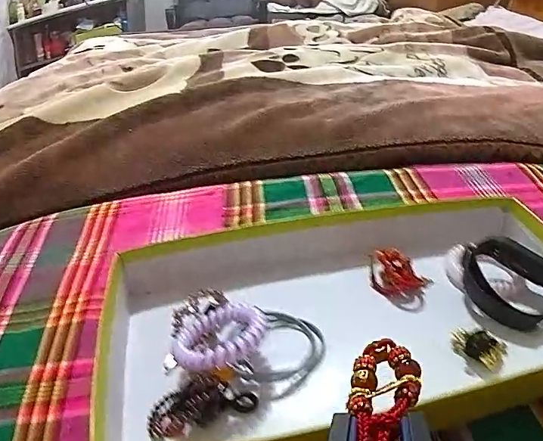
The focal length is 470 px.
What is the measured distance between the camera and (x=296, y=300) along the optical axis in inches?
10.89

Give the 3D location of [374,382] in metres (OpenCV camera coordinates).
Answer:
(0.029, 0.047, 0.126)

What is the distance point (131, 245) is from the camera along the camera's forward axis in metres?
0.350

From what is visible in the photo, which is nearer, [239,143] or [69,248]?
[69,248]

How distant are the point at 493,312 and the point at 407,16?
157.6cm

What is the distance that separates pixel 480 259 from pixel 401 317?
83mm

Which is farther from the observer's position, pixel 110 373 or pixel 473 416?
pixel 110 373

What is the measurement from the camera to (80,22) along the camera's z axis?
2.316 m

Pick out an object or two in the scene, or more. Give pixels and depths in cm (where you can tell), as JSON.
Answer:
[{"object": "purple coil", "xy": [221, 342]}, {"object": "yellow tray", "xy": [107, 353], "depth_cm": 22.2}]

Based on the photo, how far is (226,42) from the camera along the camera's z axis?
4.430ft

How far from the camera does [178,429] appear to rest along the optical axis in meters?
0.196

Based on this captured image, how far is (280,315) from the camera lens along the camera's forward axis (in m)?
0.260

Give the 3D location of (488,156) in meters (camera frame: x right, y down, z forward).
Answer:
(0.351, -0.117, 0.711)

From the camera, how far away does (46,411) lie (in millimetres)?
220

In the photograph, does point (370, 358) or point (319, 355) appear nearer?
point (370, 358)

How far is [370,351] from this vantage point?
0.133 metres

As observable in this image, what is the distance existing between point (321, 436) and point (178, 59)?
3.466 ft

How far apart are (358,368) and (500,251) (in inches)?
7.20
